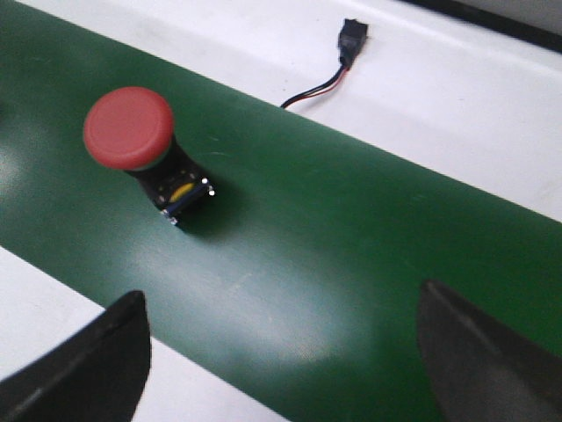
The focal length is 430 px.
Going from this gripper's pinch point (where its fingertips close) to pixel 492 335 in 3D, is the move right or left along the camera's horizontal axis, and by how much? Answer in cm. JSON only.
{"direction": "right", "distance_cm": 3.9}

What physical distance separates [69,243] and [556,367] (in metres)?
0.23

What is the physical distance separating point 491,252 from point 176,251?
163mm

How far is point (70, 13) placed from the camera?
39.1 centimetres

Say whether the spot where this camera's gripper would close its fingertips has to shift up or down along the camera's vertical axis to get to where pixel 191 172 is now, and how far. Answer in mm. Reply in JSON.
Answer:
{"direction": "up", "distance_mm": 46}

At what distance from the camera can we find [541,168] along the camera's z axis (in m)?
0.31

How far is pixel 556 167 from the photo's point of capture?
1.011ft

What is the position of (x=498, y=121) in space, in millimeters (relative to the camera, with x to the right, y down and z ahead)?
(164, -59, 325)

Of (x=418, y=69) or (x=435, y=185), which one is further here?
(x=418, y=69)

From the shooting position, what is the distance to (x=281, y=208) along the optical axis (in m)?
0.24

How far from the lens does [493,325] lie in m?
0.09

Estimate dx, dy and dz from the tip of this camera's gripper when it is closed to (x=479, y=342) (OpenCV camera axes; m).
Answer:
(0.036, -0.005, -0.032)

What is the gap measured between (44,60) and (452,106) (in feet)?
0.95

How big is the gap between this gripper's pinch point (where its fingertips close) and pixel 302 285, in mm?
107

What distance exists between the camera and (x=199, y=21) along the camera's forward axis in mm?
378

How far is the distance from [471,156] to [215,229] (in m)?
0.20

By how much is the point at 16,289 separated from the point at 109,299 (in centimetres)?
12.2

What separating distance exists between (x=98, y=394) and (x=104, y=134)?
105 mm

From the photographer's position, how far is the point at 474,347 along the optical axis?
87 mm

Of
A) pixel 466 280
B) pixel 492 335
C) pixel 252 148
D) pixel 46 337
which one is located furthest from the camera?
pixel 46 337

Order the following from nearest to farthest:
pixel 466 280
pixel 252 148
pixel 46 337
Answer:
pixel 466 280
pixel 252 148
pixel 46 337

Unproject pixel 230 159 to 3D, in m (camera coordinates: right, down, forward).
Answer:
(-0.028, -0.024, 0.250)

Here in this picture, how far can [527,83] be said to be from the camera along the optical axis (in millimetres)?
335

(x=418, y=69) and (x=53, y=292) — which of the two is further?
(x=418, y=69)

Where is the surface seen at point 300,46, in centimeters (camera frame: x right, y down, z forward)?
(1.9, -12.9, 36.2)

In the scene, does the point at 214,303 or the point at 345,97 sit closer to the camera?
the point at 214,303

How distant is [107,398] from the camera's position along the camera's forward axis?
90 millimetres
